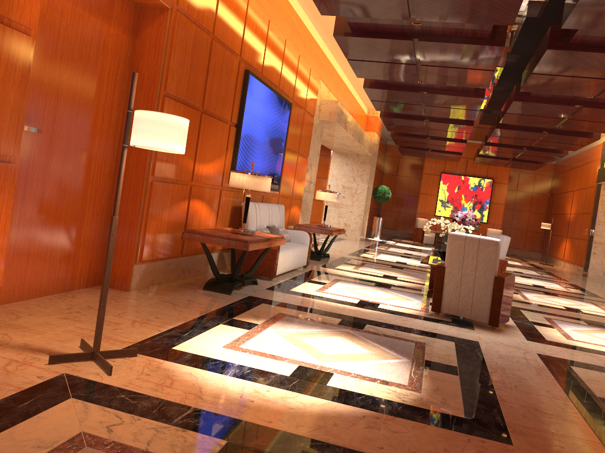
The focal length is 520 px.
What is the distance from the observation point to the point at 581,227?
16.2m

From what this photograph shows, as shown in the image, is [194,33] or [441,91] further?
[441,91]

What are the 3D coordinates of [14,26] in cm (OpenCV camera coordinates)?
(-173, -108, 315)

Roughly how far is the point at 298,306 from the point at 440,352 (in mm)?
1546

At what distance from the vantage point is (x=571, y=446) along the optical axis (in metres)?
2.76

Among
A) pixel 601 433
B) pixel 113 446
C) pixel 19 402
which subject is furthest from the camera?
pixel 601 433

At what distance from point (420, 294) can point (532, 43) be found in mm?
4693

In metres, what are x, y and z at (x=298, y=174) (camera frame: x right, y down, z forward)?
(-0.07, -0.57, 9.71)

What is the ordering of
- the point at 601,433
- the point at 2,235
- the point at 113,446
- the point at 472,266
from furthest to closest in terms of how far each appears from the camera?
the point at 472,266 → the point at 2,235 → the point at 601,433 → the point at 113,446

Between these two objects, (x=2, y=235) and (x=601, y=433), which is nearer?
(x=601, y=433)

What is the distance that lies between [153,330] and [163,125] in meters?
1.65

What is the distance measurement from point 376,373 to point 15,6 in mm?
3208

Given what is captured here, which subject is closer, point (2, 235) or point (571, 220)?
point (2, 235)

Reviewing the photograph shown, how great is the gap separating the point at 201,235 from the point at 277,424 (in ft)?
9.63

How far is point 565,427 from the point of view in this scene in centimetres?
302

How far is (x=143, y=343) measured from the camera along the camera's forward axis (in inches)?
134

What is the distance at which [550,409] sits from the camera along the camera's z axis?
3287 mm

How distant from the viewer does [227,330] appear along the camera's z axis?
4.01m

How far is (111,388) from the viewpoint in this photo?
2.64m

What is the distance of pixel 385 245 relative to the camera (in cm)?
1636

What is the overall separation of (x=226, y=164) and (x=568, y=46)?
4329 millimetres

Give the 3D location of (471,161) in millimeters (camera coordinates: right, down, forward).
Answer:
(6568, -1704, 20384)

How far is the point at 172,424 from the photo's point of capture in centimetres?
235
